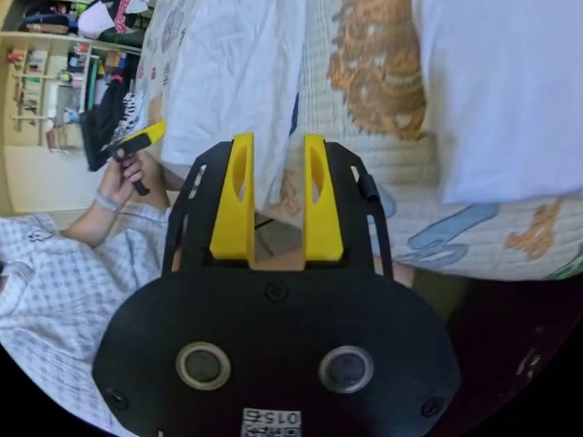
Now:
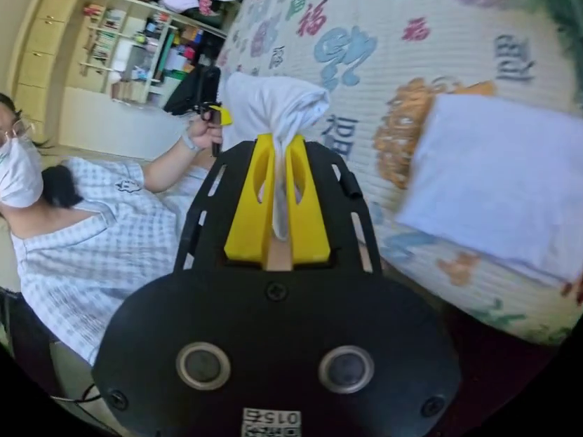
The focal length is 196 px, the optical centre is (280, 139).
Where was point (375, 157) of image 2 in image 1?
[343, 103]
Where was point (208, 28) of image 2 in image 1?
[130, 49]
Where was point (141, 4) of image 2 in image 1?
[60, 38]
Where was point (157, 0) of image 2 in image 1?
[75, 30]
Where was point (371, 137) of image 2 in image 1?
[326, 74]
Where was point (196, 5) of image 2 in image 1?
[112, 25]
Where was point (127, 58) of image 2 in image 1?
[56, 101]
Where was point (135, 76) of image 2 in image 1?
[67, 118]
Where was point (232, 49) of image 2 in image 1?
[147, 55]
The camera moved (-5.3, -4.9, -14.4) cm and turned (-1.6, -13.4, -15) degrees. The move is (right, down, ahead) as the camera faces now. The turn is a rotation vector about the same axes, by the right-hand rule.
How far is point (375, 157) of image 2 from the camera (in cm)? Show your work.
Same point in image 1: (343, 103)
Lens distortion: too large to triangulate
Estimated depth ~ 31.1 cm
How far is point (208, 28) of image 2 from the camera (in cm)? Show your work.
Same point in image 1: (130, 49)
Lens distortion: too large to triangulate
Estimated depth ~ 243.7 cm
